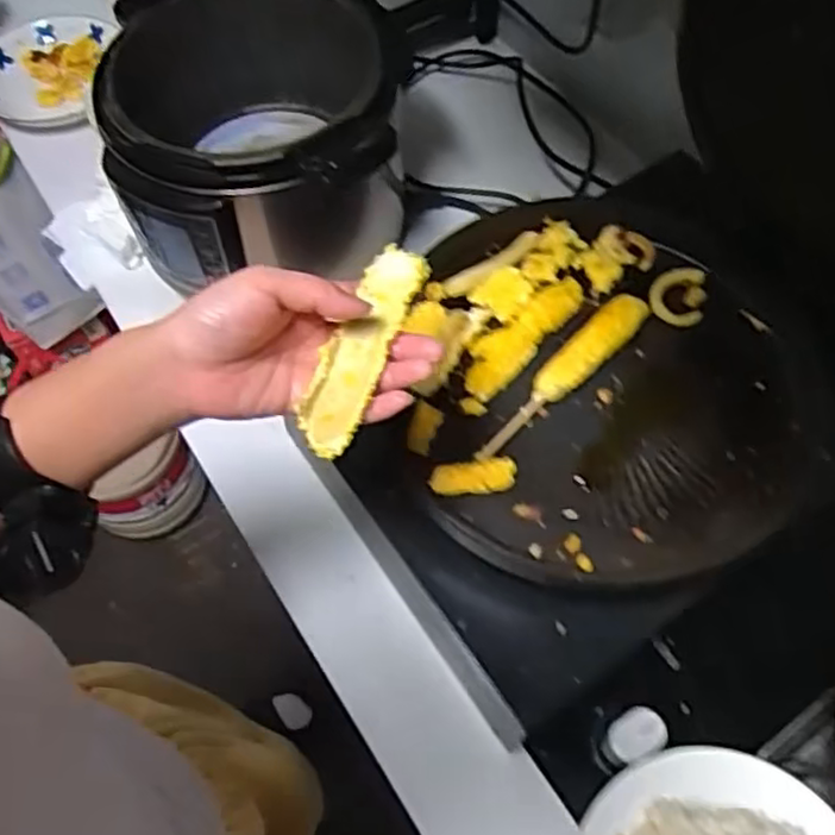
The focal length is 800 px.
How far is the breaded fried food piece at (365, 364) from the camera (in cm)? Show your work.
Opposite edges: (405, 250), (312, 451)
True size ≈ 11.9 cm
Apparent size = √((405 - 312)² + (451 - 250)²) = 221 px
Distance = focal length × true size / apparent size = 800 × 11.9 / 221 = 43.1 cm
